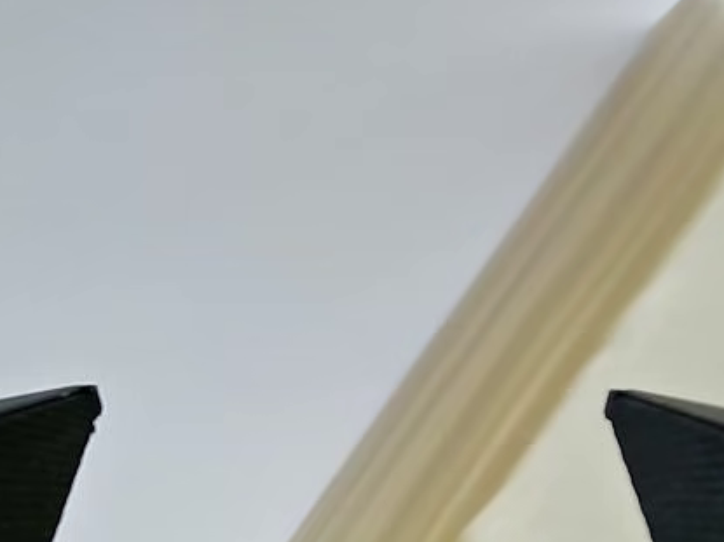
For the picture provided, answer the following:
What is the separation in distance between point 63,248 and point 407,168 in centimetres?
40.0

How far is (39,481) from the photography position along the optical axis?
2.89 inches

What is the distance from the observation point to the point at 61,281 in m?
0.566

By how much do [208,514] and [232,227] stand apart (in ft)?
1.050

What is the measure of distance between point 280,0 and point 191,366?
17.78 inches

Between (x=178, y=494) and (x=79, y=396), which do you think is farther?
(x=178, y=494)

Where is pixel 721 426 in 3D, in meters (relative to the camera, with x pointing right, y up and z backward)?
(0.046, -0.020, -0.067)

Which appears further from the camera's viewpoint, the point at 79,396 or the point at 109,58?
the point at 109,58

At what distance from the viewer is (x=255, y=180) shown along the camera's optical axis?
2.031 feet

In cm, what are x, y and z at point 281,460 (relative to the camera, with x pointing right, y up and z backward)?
(-8.9, -21.1, -56.2)

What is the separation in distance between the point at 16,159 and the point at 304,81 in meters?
0.337

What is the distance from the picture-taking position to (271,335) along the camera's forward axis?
1.918ft

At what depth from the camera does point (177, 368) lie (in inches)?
22.01

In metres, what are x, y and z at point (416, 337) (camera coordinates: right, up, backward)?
(0.063, -0.078, -0.612)

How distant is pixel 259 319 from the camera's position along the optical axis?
0.586 m

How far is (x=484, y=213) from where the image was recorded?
0.652 meters

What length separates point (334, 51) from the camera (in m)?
0.670

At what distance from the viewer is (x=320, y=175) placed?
0.631m

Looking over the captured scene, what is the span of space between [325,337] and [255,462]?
16.0 cm

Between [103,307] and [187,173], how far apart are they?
177mm
